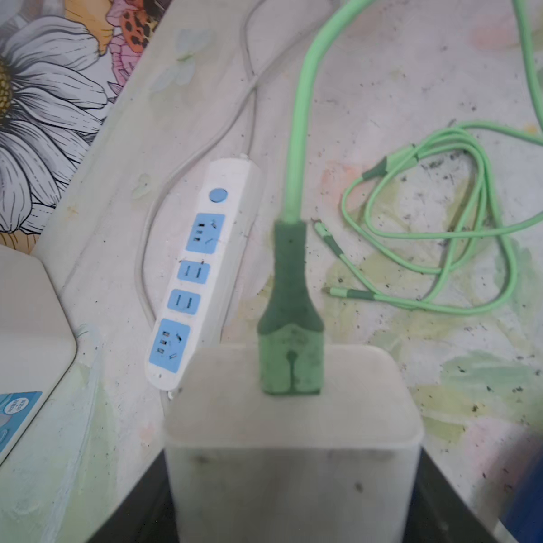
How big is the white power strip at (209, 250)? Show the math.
Physical size ≈ 19.1 cm
Edge pixels: (168, 390), (237, 158)
Size in pixels = √((237 − 168)² + (390 − 158)²) = 242 px
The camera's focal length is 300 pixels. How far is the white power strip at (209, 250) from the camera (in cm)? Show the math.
Depth = focal length × physical size / size in pixels = 300 × 19.1 / 242 = 23.7 cm
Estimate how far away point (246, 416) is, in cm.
6.7
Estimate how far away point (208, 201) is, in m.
0.277
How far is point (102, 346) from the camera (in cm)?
32.1
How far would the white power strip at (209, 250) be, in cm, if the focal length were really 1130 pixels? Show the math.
Depth = focal length × physical size / size in pixels = 1130 × 19.1 / 242 = 89.2 cm
